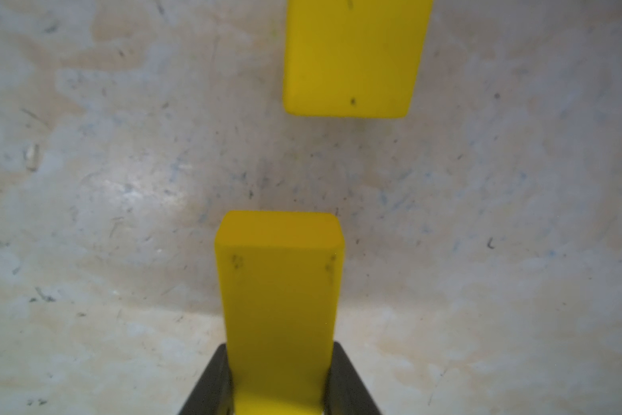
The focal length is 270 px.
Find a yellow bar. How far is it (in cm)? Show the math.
Position in the image: (287, 332)
Edges: (224, 315), (335, 315)
Size in the image = 335 - 224 = 111 px
Real size ≈ 2.8 cm
Distance from the camera = focal length * real size / size in the image = 270 * 2.8 / 111 = 6.8 cm
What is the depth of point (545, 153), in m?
0.085
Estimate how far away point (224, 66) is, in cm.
6.8
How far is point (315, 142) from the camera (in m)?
0.078
